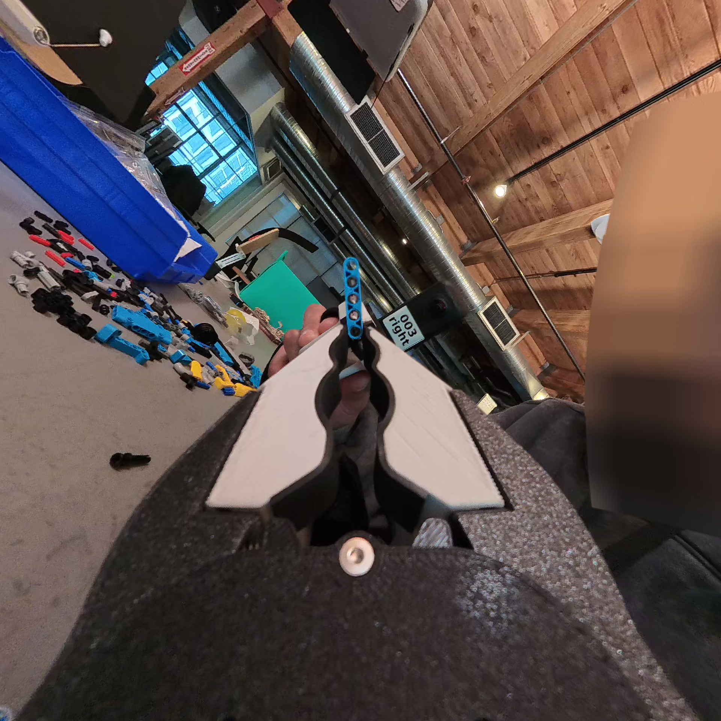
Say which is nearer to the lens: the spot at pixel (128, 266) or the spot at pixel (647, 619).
The spot at pixel (647, 619).
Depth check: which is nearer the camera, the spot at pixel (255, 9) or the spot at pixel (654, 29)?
The spot at pixel (654, 29).
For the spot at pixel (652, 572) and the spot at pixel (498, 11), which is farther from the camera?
The spot at pixel (498, 11).
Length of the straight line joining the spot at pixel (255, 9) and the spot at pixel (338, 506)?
Approximately 519.7 centimetres.
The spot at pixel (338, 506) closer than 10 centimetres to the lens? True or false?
False.
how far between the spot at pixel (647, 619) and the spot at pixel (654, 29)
Approximately 303.7 centimetres.
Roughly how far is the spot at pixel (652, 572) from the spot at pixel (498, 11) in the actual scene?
Approximately 351.8 centimetres.
